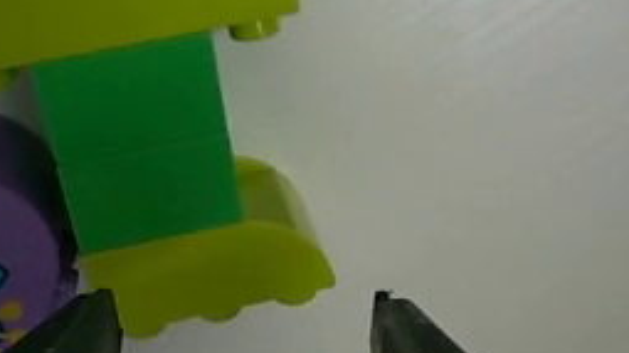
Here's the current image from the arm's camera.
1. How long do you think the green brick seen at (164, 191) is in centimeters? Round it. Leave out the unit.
3
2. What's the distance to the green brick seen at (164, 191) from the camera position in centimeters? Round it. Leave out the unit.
18
